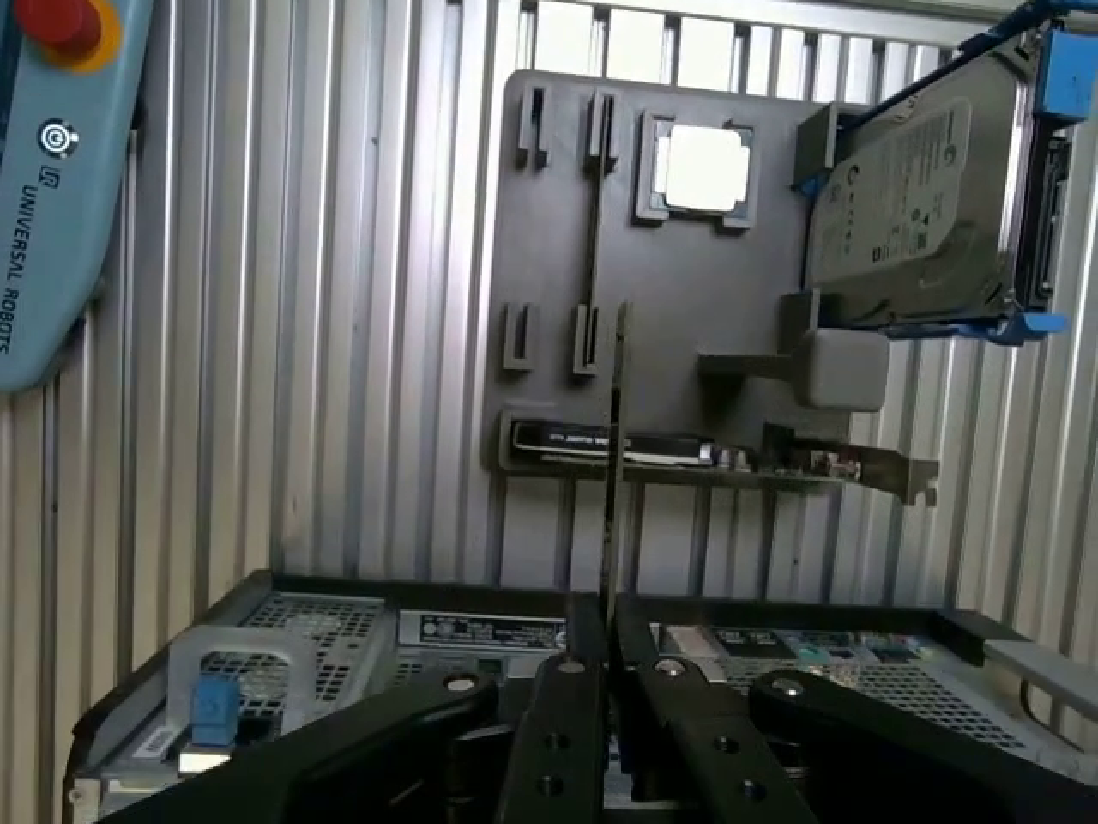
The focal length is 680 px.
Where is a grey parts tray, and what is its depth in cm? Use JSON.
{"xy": [645, 196], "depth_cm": 35.4}
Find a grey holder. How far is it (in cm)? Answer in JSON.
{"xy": [199, 642], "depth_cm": 23.5}
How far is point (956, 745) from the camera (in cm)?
8.4
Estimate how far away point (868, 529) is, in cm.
40.2
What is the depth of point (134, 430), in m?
0.36
